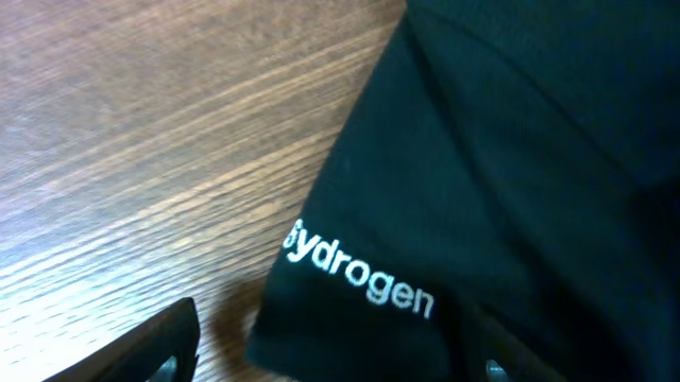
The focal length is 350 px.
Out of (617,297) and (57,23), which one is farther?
(57,23)

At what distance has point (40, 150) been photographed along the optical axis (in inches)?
4.65

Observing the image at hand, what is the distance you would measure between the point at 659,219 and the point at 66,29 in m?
0.217

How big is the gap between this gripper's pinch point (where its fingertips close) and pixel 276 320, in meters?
0.017

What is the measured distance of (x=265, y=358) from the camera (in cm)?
9.8

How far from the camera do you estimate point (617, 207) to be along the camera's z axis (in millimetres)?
108

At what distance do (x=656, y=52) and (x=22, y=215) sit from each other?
8.84 inches

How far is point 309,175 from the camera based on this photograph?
0.114 meters

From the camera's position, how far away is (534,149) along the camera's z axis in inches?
4.41

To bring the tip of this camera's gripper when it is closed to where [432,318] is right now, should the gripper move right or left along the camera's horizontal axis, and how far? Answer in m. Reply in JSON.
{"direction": "right", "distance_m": 0.027}

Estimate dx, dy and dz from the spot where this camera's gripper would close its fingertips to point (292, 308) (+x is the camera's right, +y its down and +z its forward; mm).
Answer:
(-12, -2, 0)

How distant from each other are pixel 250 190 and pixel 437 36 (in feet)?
0.269

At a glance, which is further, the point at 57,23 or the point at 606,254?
the point at 57,23

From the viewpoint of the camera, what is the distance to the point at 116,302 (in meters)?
0.106

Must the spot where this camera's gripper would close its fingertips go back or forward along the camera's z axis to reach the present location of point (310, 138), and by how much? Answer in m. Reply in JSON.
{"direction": "forward", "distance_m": 0.022}

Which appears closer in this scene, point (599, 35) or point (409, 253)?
point (409, 253)

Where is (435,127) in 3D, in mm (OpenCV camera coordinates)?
(32, -20, 112)

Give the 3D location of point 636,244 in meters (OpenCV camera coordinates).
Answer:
(0.093, 0.017, 0.105)

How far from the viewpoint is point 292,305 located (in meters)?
0.095

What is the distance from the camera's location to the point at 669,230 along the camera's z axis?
0.106 meters

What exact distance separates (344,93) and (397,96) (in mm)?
19

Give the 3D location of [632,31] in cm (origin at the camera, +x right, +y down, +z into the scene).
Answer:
(10.6, -5.7, 12.3)

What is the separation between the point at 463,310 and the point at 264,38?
4.45 inches

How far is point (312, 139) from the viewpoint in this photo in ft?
0.384

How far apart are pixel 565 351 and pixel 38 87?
0.639 feet
